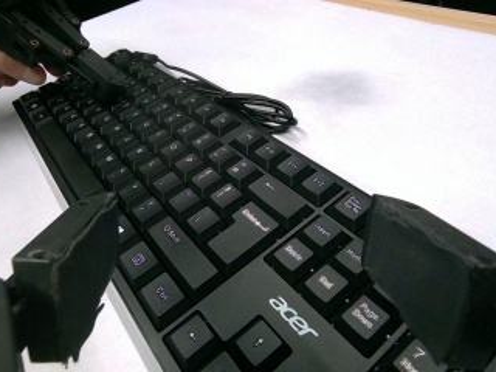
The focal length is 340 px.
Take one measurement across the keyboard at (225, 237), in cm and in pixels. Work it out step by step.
True size ≈ 12.6 cm
Endpoints: (120, 295), (336, 177)
Apparent size = sqrt((336 - 120)^2 + (295 - 177)^2) = 246 px
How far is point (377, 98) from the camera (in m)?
0.263
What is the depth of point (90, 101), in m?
0.289
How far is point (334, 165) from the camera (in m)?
0.219
